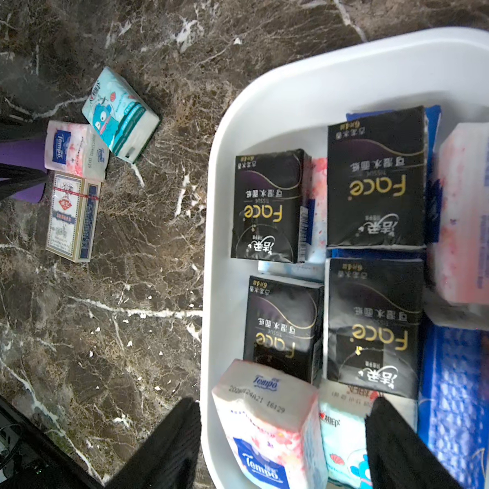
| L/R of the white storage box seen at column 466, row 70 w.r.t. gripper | right |
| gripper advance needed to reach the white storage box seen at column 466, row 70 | 8 centimeters |
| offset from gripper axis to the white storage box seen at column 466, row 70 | 8 centimeters right, 10 centimeters up |
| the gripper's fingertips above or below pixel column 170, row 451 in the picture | above |
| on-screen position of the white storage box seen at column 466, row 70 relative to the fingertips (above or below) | above |
